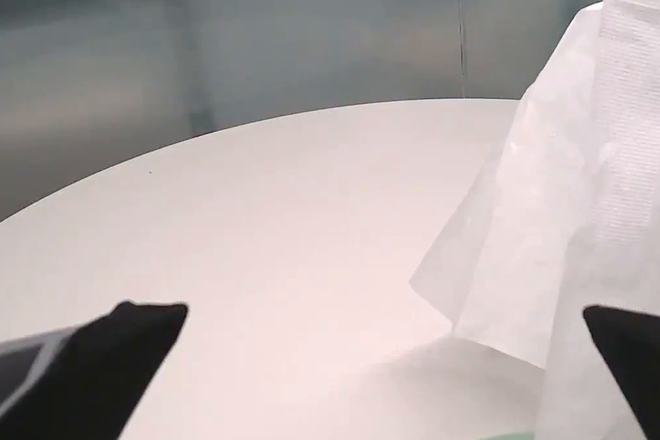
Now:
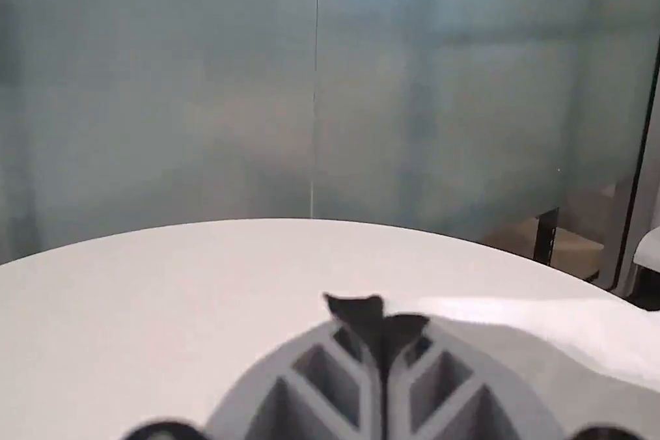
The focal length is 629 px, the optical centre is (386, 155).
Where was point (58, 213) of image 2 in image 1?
[230, 106]
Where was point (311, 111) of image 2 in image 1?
[460, 6]
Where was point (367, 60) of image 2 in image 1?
out of view
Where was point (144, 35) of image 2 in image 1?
out of view
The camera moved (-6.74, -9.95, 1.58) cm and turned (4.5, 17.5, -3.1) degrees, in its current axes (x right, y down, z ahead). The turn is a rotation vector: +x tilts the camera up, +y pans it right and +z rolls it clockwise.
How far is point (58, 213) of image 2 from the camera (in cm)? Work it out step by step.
In image 1: (230, 106)
Lens distortion: too large to triangulate
Estimated depth: about 87.0 cm
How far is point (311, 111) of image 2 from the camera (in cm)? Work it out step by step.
In image 1: (460, 6)
Lens distortion: small
Without the rotation = (460, 6) rotated by (-4.5, -17.5, 3.1) degrees = (273, 55)
Shift in y = 55 - 111 = -56 px
Pixels from centre = 55 - 155 = -100 px
Depth = (focal length * move down - pixels from centre * move ahead) / shift = (629 * (-9.95) - (-100) * 1.58) / (-56) = (-6258.55 - (-158)) / (-56) = -6100.55 / (-56) = 108.9 cm
